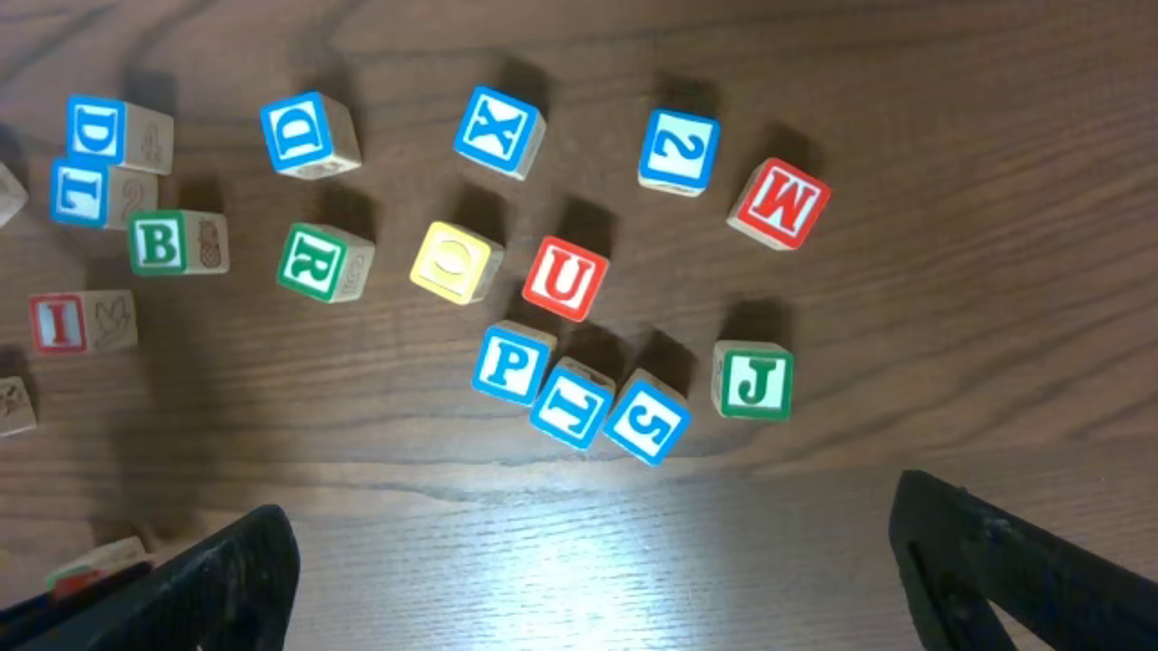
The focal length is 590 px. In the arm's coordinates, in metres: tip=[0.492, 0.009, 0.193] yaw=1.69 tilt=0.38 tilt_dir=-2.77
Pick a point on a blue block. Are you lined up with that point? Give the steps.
Blue block: pixel (681, 141)
Spot straight below the gripper: (615, 370)
Error right in the image: about 0.028 m
Error up in the image: about 0.103 m
Image right, in the arm's axes = (cos(yaw), sin(yaw)) = (cos(1.69), sin(1.69)) = (-0.119, 0.993)
Image up, in the arm's axes = (-sin(yaw), cos(yaw)) = (-0.993, -0.119)
Move = error right * image right + error up * image up = 0.028 * (-0.119, 0.993) + 0.103 * (-0.993, -0.119) = (-0.106, 0.016) m
Goal = tip + move = (0.492, 0.009) + (-0.106, 0.016) = (0.386, 0.025) m
Length of the move = sqrt((-0.106)^2 + 0.016^2) = 0.107 m
Lined up (within 0.02 m)? 0.107 >= 0.02, so no
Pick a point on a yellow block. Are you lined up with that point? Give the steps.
Yellow block: pixel (460, 255)
Spot straight below the gripper: (615, 370)
Error right in the image: about -0.069 m
Error up in the image: about 0.056 m
Image right, in the arm's axes = (cos(yaw), sin(yaw)) = (cos(1.69), sin(1.69)) = (-0.119, 0.993)
Image up, in the arm's axes = (-sin(yaw), cos(yaw)) = (-0.993, -0.119)
Move = error right * image right + error up * image up = -0.069 * (-0.119, 0.993) + 0.056 * (-0.993, -0.119) = (-0.047, -0.075) m
Goal = tip + move = (0.492, 0.009) + (-0.047, -0.075) = (0.445, -0.066) m
Length of the move = sqrt((-0.047)^2 + (-0.075)^2) = 0.089 m
Lined up (within 0.02 m)? 0.089 >= 0.02, so no
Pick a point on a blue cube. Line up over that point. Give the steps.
Blue cube: pixel (503, 125)
Spot straight below the gripper: (615, 370)
Error right in the image: about -0.048 m
Error up in the image: about 0.112 m
Image right, in the arm's axes = (cos(yaw), sin(yaw)) = (cos(1.69), sin(1.69)) = (-0.119, 0.993)
Image up, in the arm's axes = (-sin(yaw), cos(yaw)) = (-0.993, -0.119)
Move = error right * image right + error up * image up = -0.048 * (-0.119, 0.993) + 0.112 * (-0.993, -0.119) = (-0.106, -0.061) m
Goal = tip + move = (0.492, 0.009) + (-0.106, -0.061) = (0.386, -0.052) m
Length of the move = sqrt((-0.106)^2 + (-0.061)^2) = 0.122 m
Lined up already (within 0.02 m)? 0.122 >= 0.02, so no
